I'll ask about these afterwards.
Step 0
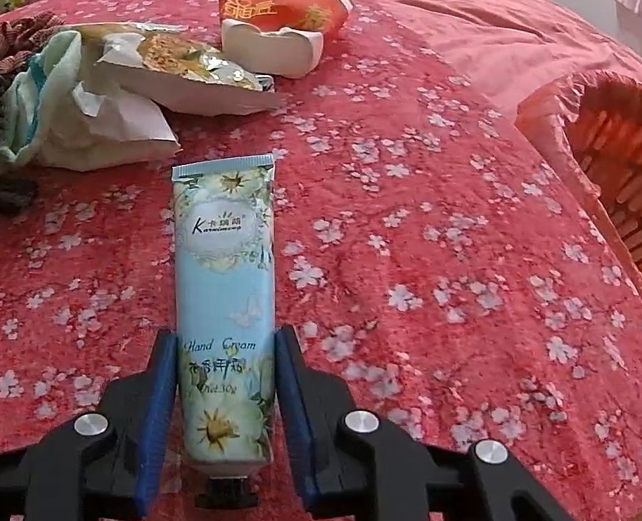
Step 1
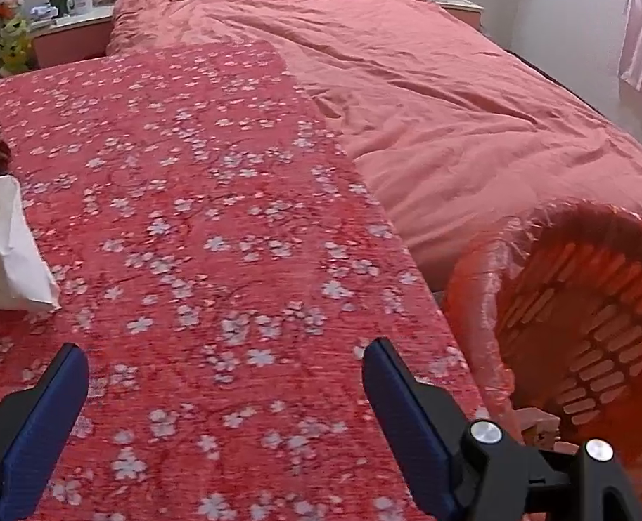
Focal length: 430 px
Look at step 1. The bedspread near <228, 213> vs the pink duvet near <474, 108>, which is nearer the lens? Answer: Of the bedspread near <228, 213> and the pink duvet near <474, 108>, nearest the camera position is the bedspread.
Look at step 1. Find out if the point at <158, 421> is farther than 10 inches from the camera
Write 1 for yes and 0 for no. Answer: 0
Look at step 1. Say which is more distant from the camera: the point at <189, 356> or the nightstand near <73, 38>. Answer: Of the point at <189, 356> and the nightstand near <73, 38>, the one with the larger depth is the nightstand near <73, 38>.
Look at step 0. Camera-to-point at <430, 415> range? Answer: The depth at the point at <430, 415> is 4.9 inches.
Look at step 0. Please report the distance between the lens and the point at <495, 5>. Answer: The camera sees the point at <495, 5> at a depth of 39.8 inches.
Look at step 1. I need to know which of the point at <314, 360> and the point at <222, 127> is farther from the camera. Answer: Of the two, the point at <314, 360> and the point at <222, 127>, the farther is the point at <222, 127>.
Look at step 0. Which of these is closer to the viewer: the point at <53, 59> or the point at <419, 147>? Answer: Looking at the point at <53, 59> and the point at <419, 147>, what sits nearer the lens is the point at <53, 59>.
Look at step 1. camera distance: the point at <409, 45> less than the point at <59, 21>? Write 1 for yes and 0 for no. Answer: 1
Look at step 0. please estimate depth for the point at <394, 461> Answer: The photo places the point at <394, 461> at a depth of 2.7 inches.
